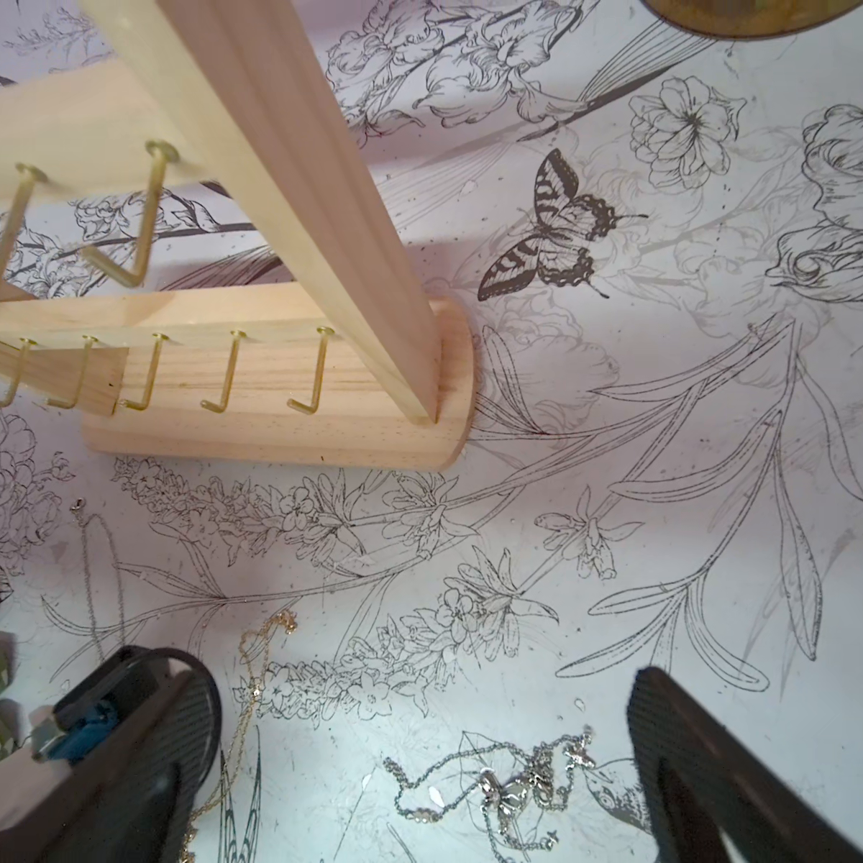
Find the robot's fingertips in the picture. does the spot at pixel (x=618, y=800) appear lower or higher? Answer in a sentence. In the picture, the spot at pixel (x=618, y=800) appears lower than the robot's fingertips.
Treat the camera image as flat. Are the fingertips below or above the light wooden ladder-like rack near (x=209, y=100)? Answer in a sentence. The fingertips appear below the light wooden ladder-like rack near (x=209, y=100) in the camera image.
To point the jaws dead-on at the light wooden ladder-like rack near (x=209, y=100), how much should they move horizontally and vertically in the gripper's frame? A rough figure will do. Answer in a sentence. To line the gripper up with the light wooden ladder-like rack, it should move 36 mm left and 97 mm up.
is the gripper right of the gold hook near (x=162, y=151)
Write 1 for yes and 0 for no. 1
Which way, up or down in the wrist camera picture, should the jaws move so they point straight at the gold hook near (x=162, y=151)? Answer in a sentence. To point right at the gold hook near (x=162, y=151), the image-frame shift for the gripper is up.
